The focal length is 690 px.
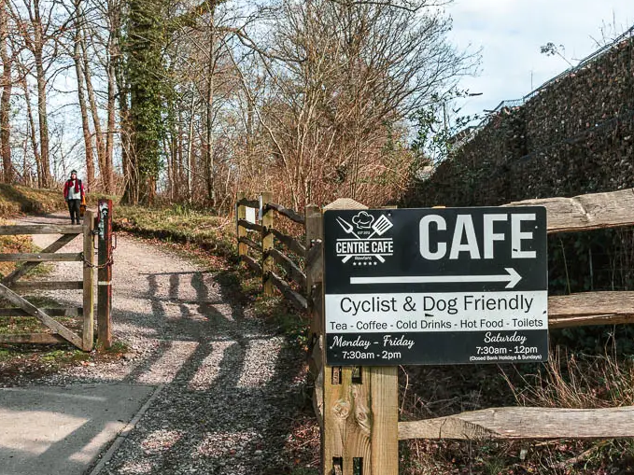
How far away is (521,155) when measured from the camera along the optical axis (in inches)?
433

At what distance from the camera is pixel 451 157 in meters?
14.2

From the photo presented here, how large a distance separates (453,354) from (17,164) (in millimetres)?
25899

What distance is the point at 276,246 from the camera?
12.0m

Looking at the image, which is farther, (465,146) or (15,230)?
(465,146)

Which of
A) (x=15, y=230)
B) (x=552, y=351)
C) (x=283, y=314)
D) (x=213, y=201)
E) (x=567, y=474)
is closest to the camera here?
(x=567, y=474)

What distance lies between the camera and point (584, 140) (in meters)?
8.05

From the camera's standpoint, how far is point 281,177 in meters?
16.7

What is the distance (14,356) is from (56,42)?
459cm

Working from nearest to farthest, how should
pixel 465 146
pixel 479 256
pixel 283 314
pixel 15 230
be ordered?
pixel 479 256
pixel 15 230
pixel 283 314
pixel 465 146

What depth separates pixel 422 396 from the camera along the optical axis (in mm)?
5922

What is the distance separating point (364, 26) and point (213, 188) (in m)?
6.87

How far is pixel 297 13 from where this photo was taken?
17.8m

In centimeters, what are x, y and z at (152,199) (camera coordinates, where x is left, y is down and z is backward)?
(522, -122, -2222)

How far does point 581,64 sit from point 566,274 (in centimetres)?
369

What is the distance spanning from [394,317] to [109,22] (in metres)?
21.9

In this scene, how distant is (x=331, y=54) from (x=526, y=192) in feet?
24.1

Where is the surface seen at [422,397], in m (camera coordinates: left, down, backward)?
(-0.91, 1.37, -5.91)

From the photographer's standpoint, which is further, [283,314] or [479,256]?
[283,314]

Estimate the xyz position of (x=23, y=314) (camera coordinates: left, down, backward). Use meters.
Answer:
(3.16, 0.83, -7.61)

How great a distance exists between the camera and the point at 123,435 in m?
5.53

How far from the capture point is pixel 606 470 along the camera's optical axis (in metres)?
4.42

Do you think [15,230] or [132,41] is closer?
[15,230]
